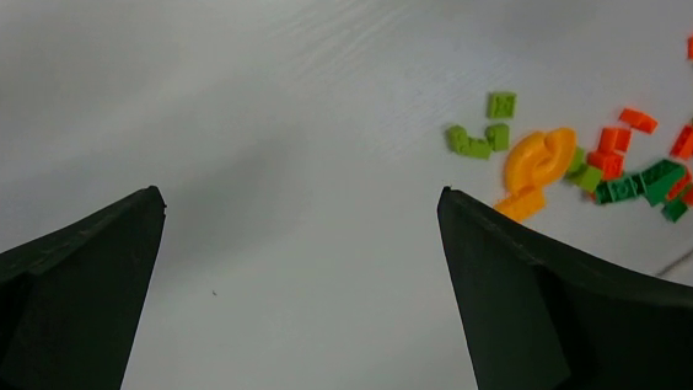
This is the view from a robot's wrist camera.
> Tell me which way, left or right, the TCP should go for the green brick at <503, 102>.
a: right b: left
a
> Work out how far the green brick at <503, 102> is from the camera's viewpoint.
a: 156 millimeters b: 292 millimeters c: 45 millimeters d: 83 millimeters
b
